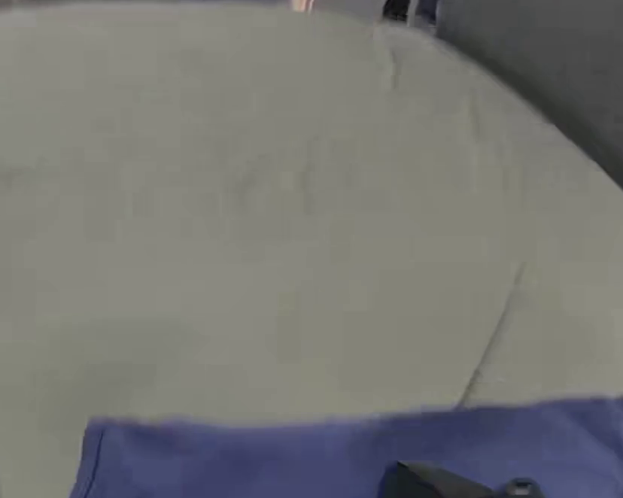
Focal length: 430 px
Question: Camera-to-pixel (x=238, y=185) range?
a. 22.1 cm
b. 49.5 cm
c. 33.1 cm
Answer: b

Question: Camera-to-pixel (x=92, y=465) range?
a. 23.5 cm
b. 51.3 cm
c. 34.7 cm
d. 75.6 cm
Answer: a

Question: Camera-to-pixel (x=505, y=67) range?
a. 71.7 cm
b. 120.2 cm
c. 201.5 cm
Answer: b

Question: Camera-to-pixel (x=220, y=178) range?
a. 177.7 cm
b. 49.7 cm
c. 94.0 cm
d. 26.3 cm
Answer: b

Question: Camera-to-pixel (x=50, y=274) range?
a. 19.4 cm
b. 33.5 cm
c. 57.8 cm
Answer: b

Question: Camera-to-pixel (x=77, y=104) range?
a. 26.8 cm
b. 55.9 cm
c. 38.7 cm
Answer: b

Question: What distance is pixel (x=340, y=1) from the camera at?
a. 277.8 cm
b. 449.4 cm
Answer: b

Question: How far from pixel (x=77, y=104) is pixel (x=340, y=1)?
a. 126.1 cm
b. 932.2 cm
c. 245.6 cm
d. 478.5 cm
Answer: d

